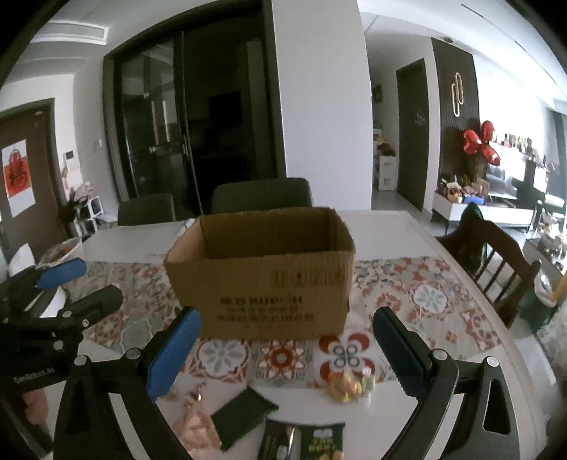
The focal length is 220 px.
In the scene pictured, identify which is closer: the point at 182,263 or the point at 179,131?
the point at 182,263

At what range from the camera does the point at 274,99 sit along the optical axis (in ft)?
3.797

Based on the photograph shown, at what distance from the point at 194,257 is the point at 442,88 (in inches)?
108.76

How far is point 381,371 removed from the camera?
23.7 centimetres

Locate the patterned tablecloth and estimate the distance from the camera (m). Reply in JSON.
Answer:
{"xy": [425, 301], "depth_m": 0.334}

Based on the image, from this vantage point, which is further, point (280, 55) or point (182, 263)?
point (280, 55)

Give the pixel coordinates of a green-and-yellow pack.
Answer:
(321, 442)

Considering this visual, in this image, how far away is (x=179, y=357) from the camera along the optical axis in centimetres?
8.1

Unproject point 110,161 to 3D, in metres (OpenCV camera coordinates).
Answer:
(-1.563, -0.726, 1.364)

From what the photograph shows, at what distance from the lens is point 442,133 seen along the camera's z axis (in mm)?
1739

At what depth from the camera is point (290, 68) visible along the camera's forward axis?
1047 mm

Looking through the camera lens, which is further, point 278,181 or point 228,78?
point 228,78

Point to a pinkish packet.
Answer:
(195, 428)

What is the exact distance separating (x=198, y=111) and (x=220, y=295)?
1.613 meters

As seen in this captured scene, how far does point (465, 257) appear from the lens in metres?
0.561

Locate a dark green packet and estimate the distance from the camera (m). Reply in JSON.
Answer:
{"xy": [245, 414], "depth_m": 0.194}

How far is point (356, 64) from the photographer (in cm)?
100.0

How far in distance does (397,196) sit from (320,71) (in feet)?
8.608

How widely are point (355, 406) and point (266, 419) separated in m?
0.106

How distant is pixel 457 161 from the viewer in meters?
1.843

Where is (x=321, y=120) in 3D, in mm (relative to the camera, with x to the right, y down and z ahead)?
(219, -784, 1218)
